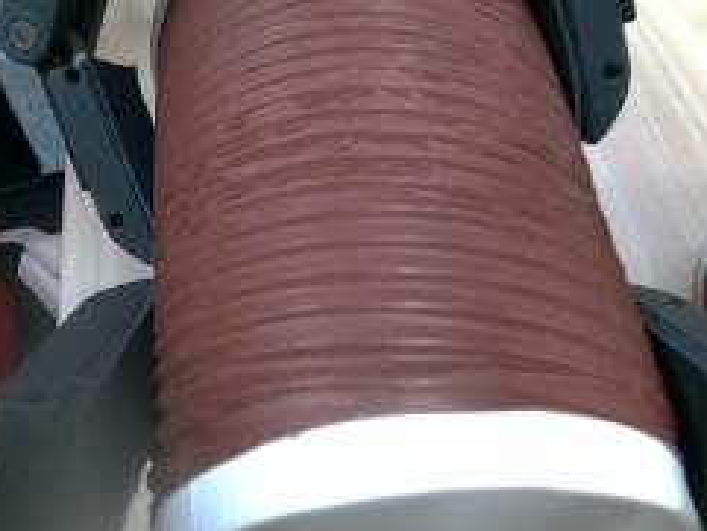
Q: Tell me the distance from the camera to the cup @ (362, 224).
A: 6.3 cm
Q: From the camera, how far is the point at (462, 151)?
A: 7.0 cm
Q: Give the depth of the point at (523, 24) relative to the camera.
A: 9.9 cm
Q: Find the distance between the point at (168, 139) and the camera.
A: 8.7 cm
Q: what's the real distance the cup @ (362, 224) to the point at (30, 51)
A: 8.0 cm
